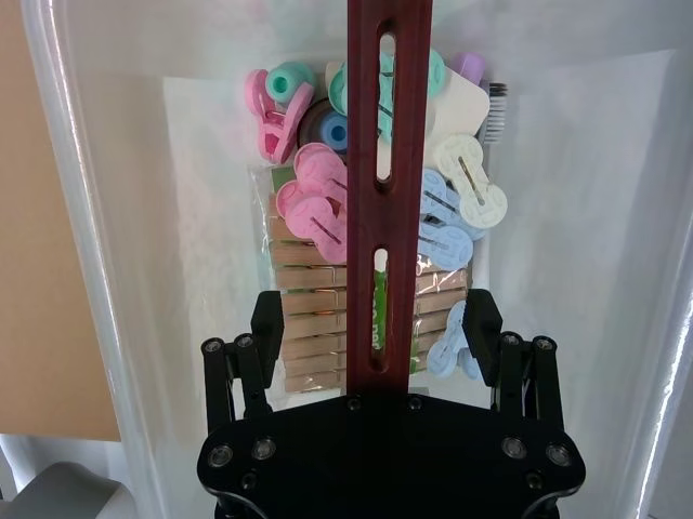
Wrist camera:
Measured in 3D, the distance from the spot at pixel <23, 184> to the spot at pixel <20, 111> is 5.4 centimeters.
The actual distance between the spot at pixel <93, 359> and the spot at pixel <66, 410> is close to 7.1 centimeters.
Of the spot at pixel <93, 359> and the spot at pixel <23, 184>, the one nearer the lens is the spot at pixel <23, 184>.
The direct distance between the spot at pixel <88, 308> and the spot at pixel <86, 428> works out to 13.3 centimeters.
From the viewpoint of this photo, the spot at pixel <86, 428> is 40.4 centimeters away.
The range from the camera to the spot at pixel <66, 410> is 39.9 centimeters.
The spot at pixel <20, 111> is at a depth of 30.3 centimeters.
